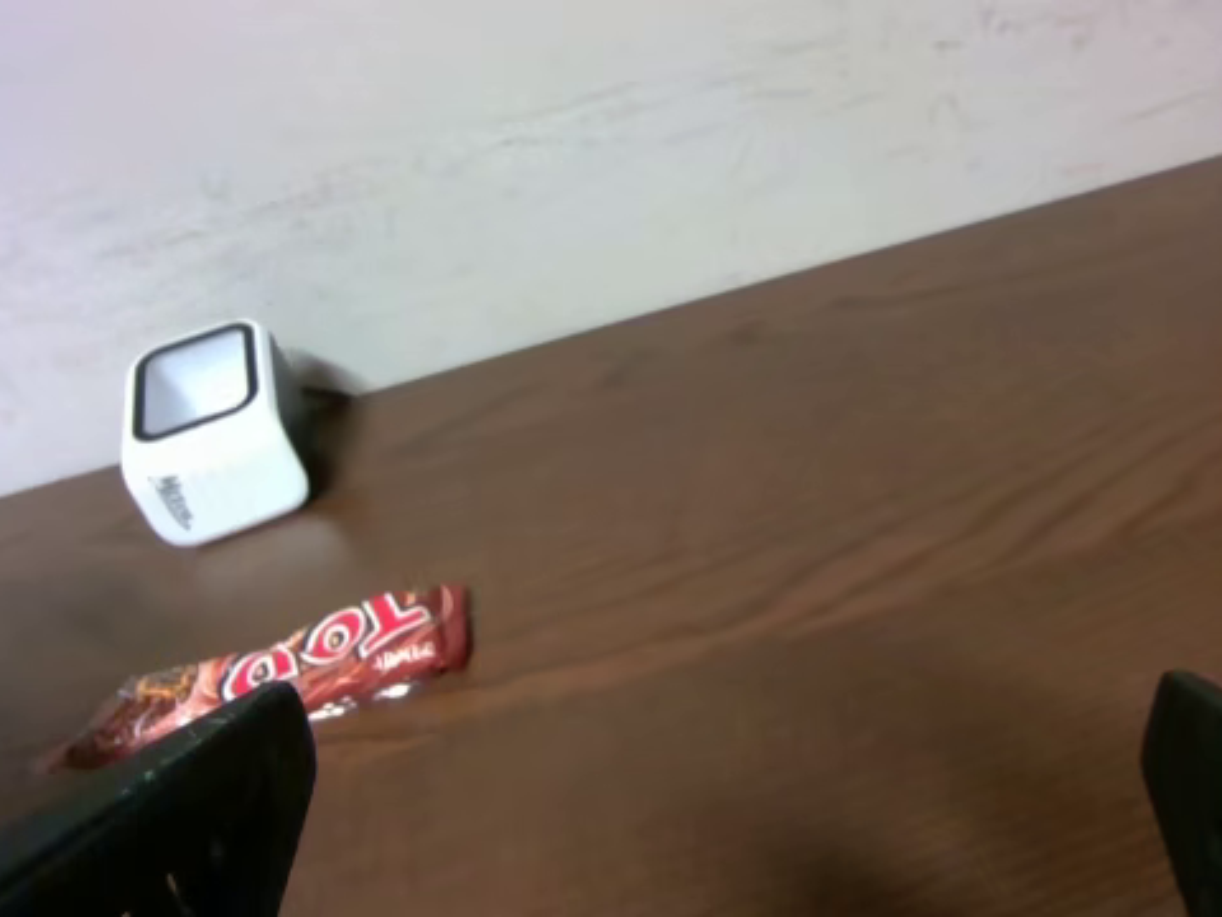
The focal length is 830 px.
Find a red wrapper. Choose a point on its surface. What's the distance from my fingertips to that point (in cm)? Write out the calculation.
Where the fingertips would meet: pixel (716, 758), depth ≈ 9.5 cm
Red wrapper: pixel (388, 640), depth ≈ 33.9 cm
Forward = object depth − fingertip depth = 33.9 − 9.5 = 24.4 cm
Right of the fingertips ≈ -13.5 cm
Down from the fingertips ≈ 4.1 cm
Distance = √(forward² + right² + down²) = √(24.4² + (-13.5)² + 4.1²) = 28.2 cm
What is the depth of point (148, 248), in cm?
52.7
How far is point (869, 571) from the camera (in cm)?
33.6
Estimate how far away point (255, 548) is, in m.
0.462
